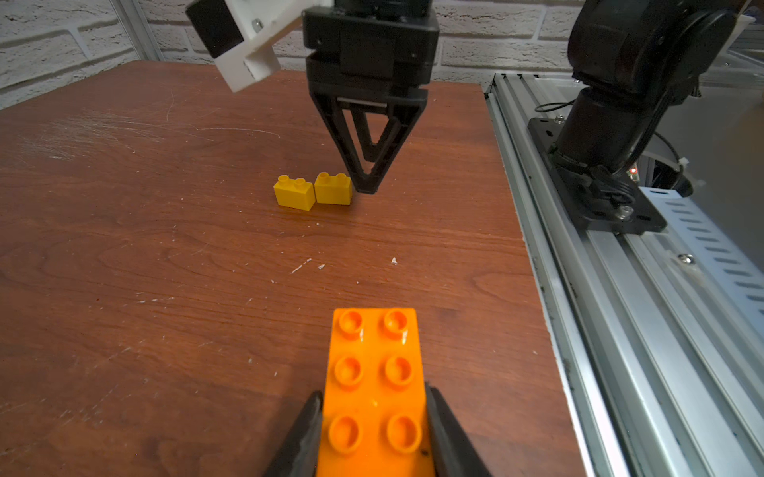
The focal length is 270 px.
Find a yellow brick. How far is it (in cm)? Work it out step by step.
Location: (295, 196)
Edges: (273, 187), (314, 196)
Span in the image = √((314 − 273)² + (196 − 187)²) = 42 px
Actual span ≈ 3.6 cm
Distance = focal length × actual span / span in the image = 270 × 3.6 / 42 = 23.1 cm
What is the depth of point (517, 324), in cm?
17.2
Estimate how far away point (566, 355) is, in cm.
17.2
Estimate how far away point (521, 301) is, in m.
0.183
